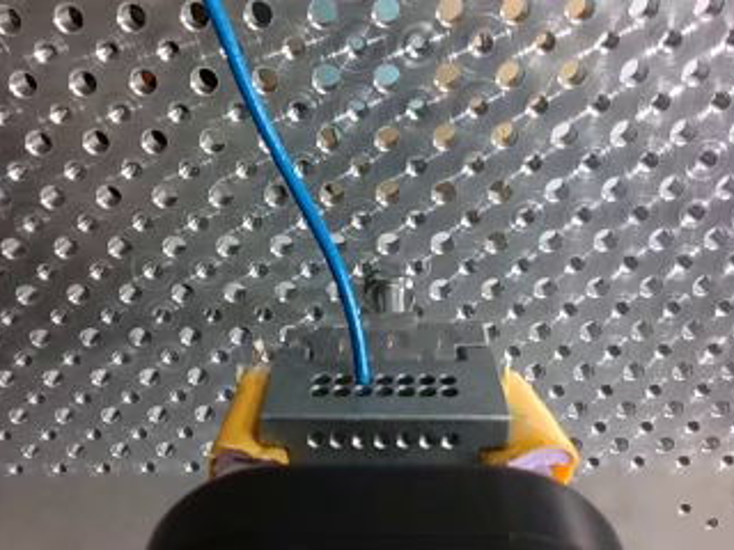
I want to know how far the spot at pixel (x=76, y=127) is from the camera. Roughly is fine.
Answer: roughly 9 inches
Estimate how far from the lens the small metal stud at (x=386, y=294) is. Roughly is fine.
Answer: roughly 10 inches
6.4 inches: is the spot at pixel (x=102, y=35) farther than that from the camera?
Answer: yes
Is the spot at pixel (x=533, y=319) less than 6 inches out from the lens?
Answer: no
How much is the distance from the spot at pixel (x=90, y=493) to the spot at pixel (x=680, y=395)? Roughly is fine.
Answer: roughly 11 inches
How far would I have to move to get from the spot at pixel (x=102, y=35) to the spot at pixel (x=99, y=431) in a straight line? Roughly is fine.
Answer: roughly 7 inches
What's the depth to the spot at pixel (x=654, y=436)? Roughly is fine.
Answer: roughly 12 inches
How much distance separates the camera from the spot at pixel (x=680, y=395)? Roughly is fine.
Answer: roughly 11 inches
